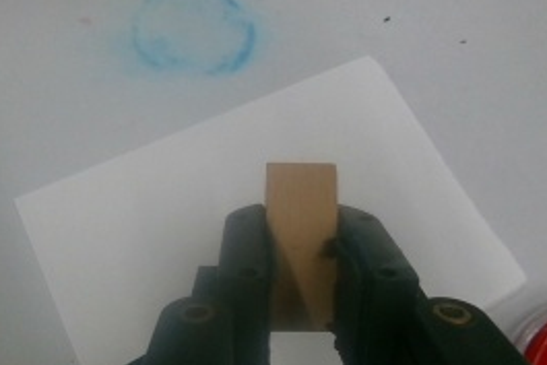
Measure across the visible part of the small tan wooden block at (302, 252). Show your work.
Actual size ≈ 3.5 cm
Edge pixels: (302, 163), (302, 330)
Apparent size = 330 - 163 = 167 px
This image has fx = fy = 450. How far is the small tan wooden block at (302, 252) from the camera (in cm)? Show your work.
Depth = focal length × actual size / apparent size = 450 × 3.5 / 167 = 9.4 cm
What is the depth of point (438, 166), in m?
0.170
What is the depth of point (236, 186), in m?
0.160
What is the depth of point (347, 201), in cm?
16.2
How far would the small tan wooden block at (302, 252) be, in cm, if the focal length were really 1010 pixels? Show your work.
Depth = focal length × actual size / apparent size = 1010 × 3.5 / 167 = 21.2 cm
